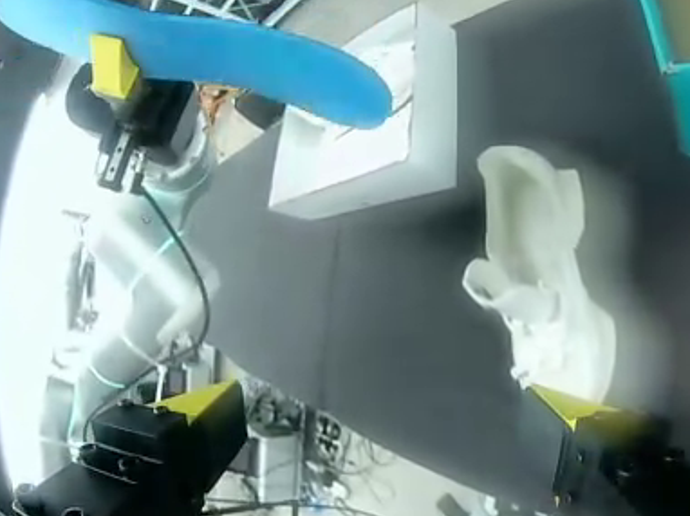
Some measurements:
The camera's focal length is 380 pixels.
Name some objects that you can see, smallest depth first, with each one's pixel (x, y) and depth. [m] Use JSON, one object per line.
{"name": "white shoe", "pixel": [562, 340], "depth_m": 0.296}
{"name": "white box", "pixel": [322, 170], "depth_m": 0.781}

